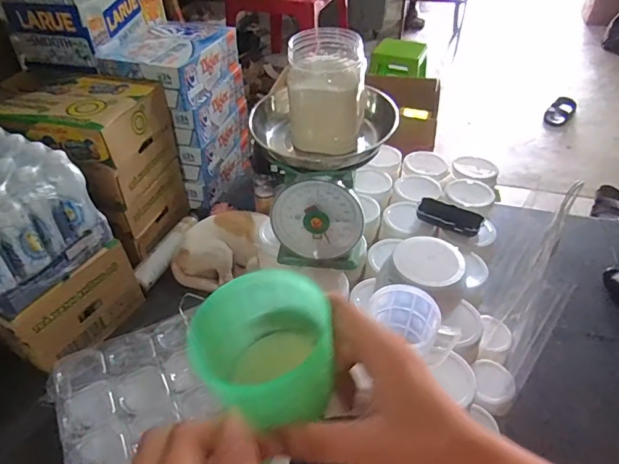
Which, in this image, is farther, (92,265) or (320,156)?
(92,265)

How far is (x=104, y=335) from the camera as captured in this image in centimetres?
108.3

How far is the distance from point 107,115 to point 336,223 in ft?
2.257

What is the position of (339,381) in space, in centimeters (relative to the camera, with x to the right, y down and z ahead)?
(2.1, 10.2, 30.2)

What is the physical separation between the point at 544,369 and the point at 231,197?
109.1 cm

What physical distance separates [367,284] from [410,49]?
6.454 feet

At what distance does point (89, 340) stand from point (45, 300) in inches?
7.06

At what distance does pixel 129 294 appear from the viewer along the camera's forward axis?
1128mm

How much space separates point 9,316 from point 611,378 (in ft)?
4.268

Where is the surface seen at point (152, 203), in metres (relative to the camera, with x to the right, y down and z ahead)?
(-0.439, -0.080, 1.240)

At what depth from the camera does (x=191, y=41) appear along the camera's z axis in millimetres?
1297

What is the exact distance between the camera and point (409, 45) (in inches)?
91.66

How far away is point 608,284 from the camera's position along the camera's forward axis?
1.206 m

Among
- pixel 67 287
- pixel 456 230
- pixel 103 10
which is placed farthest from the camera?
pixel 103 10

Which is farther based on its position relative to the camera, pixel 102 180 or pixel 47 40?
pixel 47 40

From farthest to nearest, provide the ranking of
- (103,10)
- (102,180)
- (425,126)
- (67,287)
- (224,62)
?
(425,126), (224,62), (103,10), (102,180), (67,287)

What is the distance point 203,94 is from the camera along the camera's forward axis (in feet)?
4.211

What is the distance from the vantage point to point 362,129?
65.0 cm

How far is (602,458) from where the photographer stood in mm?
908

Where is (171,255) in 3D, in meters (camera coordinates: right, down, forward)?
(-0.377, 0.065, 1.218)

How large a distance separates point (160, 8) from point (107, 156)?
2.135 feet

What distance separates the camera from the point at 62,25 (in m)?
1.165

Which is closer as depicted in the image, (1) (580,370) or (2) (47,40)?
(1) (580,370)
